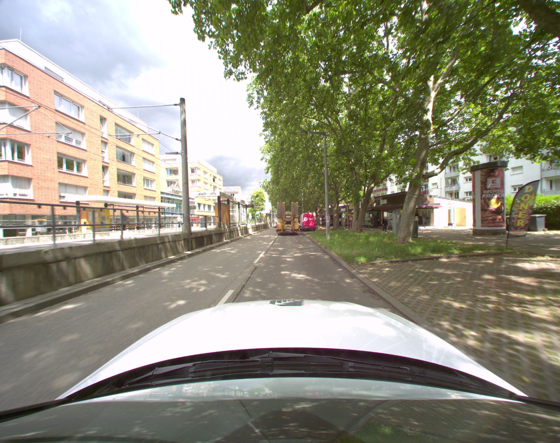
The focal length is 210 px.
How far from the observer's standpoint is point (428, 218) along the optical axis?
25.8 m

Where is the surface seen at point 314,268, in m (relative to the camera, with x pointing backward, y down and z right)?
(-6.77, 1.55, 0.97)

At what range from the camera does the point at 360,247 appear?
903cm

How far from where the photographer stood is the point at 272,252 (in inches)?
411

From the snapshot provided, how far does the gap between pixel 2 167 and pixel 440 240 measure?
2972 centimetres

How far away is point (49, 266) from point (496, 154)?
23366 millimetres

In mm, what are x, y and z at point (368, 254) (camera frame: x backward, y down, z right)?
(-7558, 1232, 3051)

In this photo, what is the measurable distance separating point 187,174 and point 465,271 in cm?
1098

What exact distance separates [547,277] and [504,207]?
15.8 metres

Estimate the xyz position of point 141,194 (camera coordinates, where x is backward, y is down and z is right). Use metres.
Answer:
(-29.99, -3.68, -20.39)

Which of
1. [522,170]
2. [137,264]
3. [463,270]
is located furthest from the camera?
[522,170]

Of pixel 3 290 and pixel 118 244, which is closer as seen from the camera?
pixel 3 290

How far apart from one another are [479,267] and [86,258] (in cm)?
984

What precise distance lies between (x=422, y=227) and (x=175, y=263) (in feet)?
75.2

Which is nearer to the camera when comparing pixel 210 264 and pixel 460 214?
pixel 210 264

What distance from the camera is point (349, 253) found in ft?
25.8

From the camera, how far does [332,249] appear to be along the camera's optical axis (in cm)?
962

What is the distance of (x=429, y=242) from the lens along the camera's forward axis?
9.50 metres

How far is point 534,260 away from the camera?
18.8 ft

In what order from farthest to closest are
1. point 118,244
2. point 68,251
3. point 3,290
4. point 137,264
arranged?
point 137,264 → point 118,244 → point 68,251 → point 3,290

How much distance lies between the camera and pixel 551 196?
13.7 meters

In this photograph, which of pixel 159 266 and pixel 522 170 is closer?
pixel 159 266

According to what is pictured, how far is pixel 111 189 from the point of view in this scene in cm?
2490
